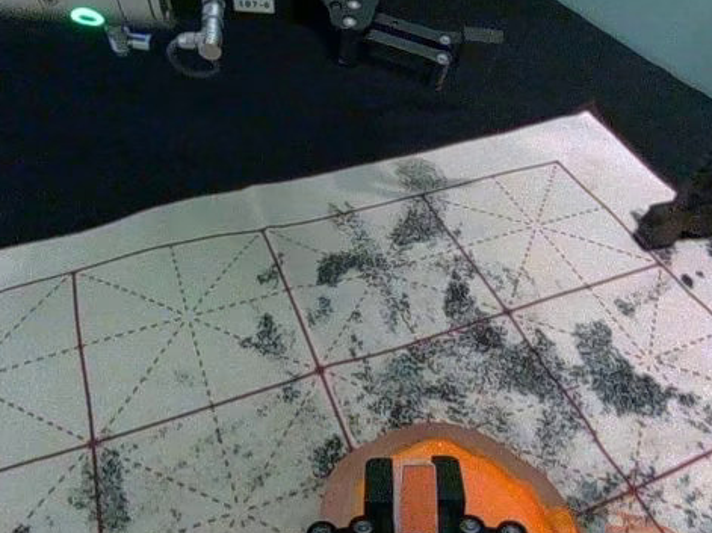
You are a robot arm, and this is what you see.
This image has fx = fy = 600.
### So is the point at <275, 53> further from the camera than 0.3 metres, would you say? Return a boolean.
true

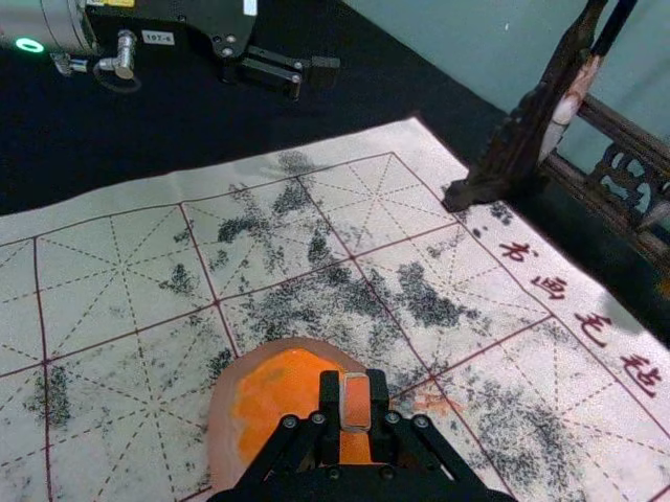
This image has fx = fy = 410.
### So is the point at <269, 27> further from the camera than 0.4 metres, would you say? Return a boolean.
true

